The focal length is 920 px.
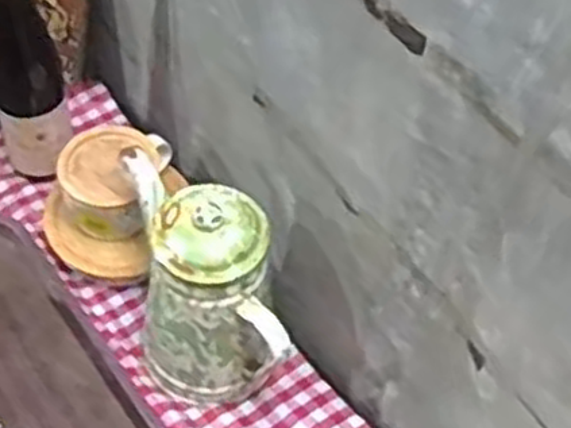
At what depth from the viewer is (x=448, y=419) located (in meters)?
0.78

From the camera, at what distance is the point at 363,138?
0.69m

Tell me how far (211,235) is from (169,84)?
288 millimetres

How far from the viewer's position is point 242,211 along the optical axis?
764 millimetres

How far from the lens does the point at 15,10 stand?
0.84 metres

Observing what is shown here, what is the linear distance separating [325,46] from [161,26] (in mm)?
313

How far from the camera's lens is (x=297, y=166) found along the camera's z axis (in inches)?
31.66

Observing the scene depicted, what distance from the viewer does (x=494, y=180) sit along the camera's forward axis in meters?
0.58

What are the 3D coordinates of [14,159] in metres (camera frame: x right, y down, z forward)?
(-0.302, -0.060, 0.998)

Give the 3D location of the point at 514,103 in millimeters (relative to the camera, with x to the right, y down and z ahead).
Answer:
(127, -63, 531)

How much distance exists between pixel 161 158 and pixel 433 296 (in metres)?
0.36

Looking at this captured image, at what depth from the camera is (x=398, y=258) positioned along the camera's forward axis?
717 millimetres

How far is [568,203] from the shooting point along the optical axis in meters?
0.53

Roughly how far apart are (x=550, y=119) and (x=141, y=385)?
0.50m

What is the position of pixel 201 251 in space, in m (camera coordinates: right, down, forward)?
(-0.068, 0.029, 0.735)

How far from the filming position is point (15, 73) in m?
0.89
